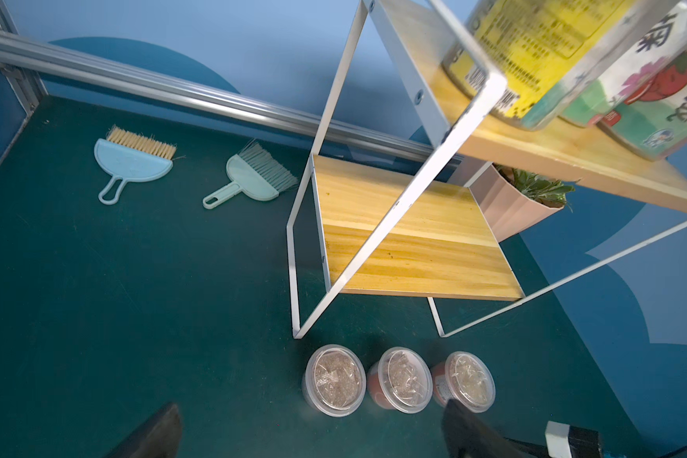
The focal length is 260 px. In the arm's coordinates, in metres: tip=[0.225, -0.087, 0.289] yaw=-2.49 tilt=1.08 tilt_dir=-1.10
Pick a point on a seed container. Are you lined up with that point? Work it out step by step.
Seed container: at (531, 48)
Going straight down, the gripper lands at: (240, 427)
Error right in the image ~ 0.092 m
Error up in the image ~ 0.144 m
Image right, in the arm's axes = (cos(yaw), sin(yaw)) = (cos(-2.49), sin(-2.49)) = (-0.795, -0.606)
Image up, in the arm's axes = (-sin(yaw), cos(yaw)) = (0.606, -0.795)
Move = error right * image right + error up * image up = 0.092 * (-0.795, -0.606) + 0.144 * (0.606, -0.795) = (0.014, -0.170) m
Goal = tip + move = (0.225, -0.087) + (0.014, -0.170) = (0.239, -0.257) m
Length of the move = sqrt(0.014**2 + (-0.170)**2) = 0.171 m
Lined up (within 0.02 m)? 0.171 >= 0.02, so no
